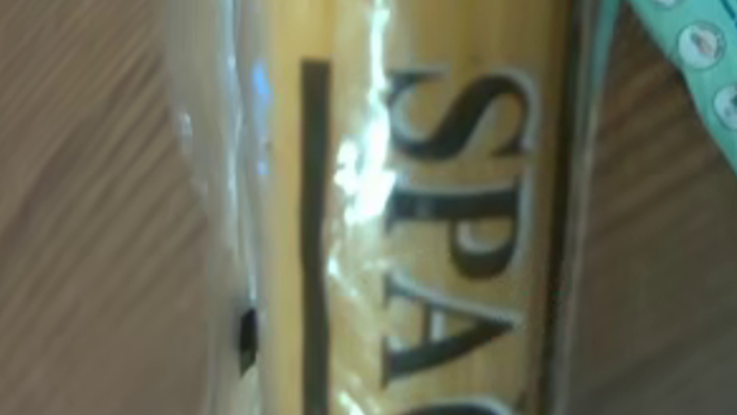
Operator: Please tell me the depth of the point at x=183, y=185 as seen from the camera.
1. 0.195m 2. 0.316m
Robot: 2
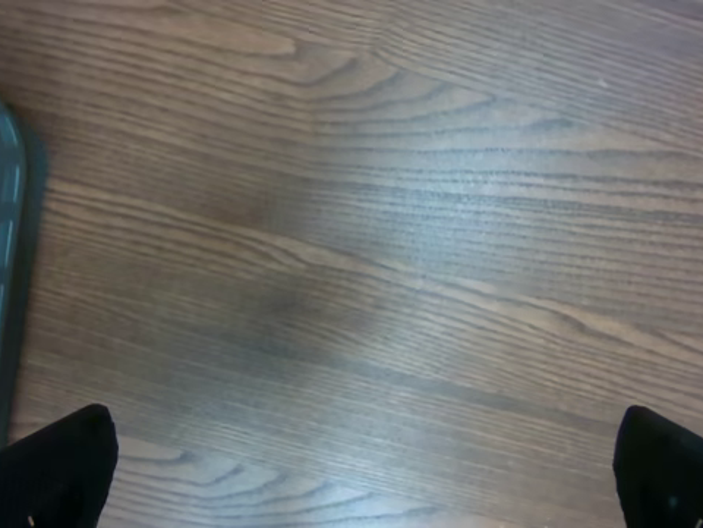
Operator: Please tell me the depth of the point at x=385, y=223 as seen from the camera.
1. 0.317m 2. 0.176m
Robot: 1
